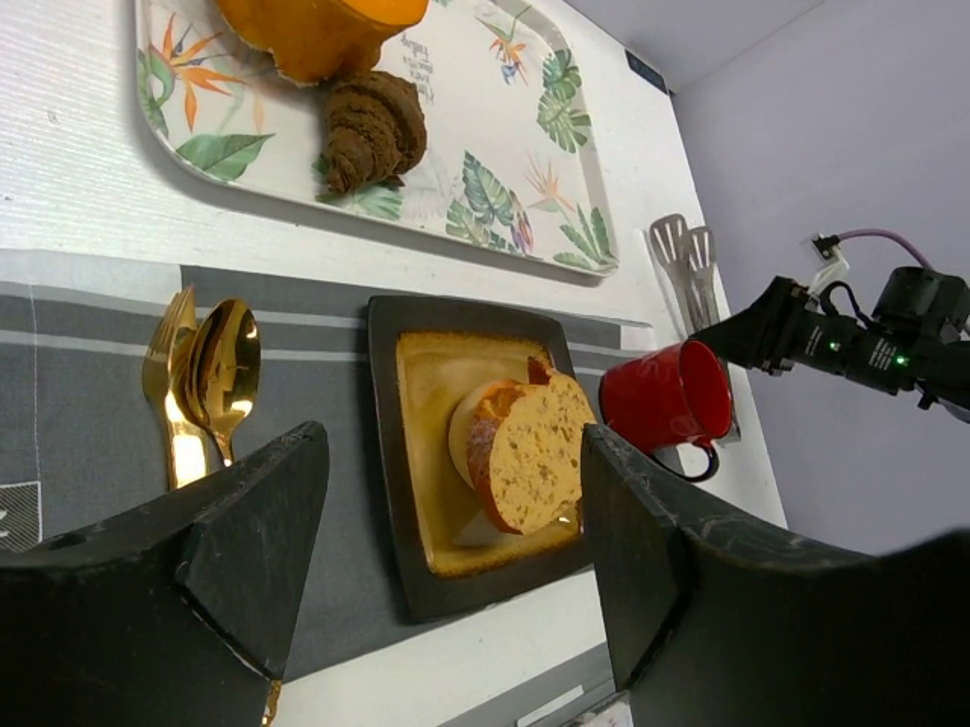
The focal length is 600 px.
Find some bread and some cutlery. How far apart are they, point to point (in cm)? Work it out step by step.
Bread: pixel (517, 432), depth ≈ 35.6 cm
Cutlery: pixel (223, 359), depth ≈ 28.9 cm
Gap in the image plane ≈ 15.4 cm
Depth gap = 35.6 - 28.9 = 6.7 cm
Total distance = √(gap in the image plane² + depth gap²) = √(15.4² + 6.7²) = 16.8 cm
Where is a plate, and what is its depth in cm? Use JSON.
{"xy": [506, 180], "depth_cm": 52.9}
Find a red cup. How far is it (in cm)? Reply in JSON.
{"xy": [669, 397], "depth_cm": 49.0}
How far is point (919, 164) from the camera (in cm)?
71.8
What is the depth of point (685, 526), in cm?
8.2
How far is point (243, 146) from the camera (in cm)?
35.7
